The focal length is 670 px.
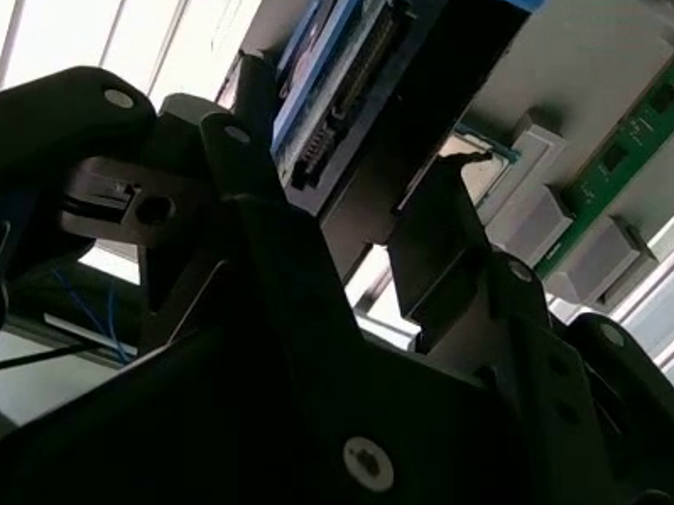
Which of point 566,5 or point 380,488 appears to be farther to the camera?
point 566,5

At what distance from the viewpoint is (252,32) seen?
0.851 ft

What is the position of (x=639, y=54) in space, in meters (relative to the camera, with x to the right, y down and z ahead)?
(0.119, -0.078, 0.265)

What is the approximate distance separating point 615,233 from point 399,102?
0.218 meters

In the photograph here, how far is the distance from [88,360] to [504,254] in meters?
1.322

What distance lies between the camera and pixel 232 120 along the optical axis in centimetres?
11.5

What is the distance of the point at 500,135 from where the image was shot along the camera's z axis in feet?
0.930

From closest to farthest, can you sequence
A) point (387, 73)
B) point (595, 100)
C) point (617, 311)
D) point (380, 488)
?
point (380, 488) < point (387, 73) < point (595, 100) < point (617, 311)

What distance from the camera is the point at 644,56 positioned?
265 millimetres

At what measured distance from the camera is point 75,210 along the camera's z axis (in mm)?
102

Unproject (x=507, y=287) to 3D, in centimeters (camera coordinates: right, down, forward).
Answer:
(2.8, 0.6, 11.3)

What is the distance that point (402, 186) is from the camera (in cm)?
13.0

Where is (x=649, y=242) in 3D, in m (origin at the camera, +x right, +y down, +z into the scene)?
(0.147, -0.005, 0.325)

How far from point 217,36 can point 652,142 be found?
17.6cm

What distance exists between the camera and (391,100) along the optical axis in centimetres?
11.9

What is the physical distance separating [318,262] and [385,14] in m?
0.051

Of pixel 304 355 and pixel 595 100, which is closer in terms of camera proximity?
pixel 304 355

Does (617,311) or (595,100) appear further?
(617,311)

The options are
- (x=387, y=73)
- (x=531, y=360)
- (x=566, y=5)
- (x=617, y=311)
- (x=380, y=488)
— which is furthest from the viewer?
(x=617, y=311)

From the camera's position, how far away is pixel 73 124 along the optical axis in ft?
0.299

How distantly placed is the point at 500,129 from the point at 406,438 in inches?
9.00

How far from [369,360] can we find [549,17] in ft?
0.715

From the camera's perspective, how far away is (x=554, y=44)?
0.261 metres
